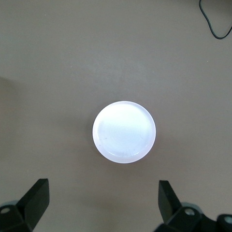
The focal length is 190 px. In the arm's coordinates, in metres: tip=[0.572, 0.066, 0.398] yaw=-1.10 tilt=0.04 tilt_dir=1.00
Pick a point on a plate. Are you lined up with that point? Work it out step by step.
Plate: pixel (125, 132)
Where the gripper would land: (115, 126)
Gap right in the picture ≈ 0.028 m
Gap up in the picture ≈ -0.019 m
Picture right, in the arm's axes = (cos(yaw), sin(yaw)) = (cos(-1.10), sin(-1.10)) = (0.454, -0.891)
Picture up, in the arm's axes = (-sin(yaw), cos(yaw)) = (0.891, 0.454)
Move = gap right × picture right + gap up × picture up = 0.028 × (0.454, -0.891) + (-0.019) × (0.891, 0.454) = (-0.004, -0.034) m
Target = tip + move = (0.572, 0.066) + (-0.004, -0.034) = (0.568, 0.032) m
Distance to move = √((-0.004)² + (-0.034)²) = 0.034 m
Lined up (within 0.02 m)? 0.034 ≥ 0.02, so no
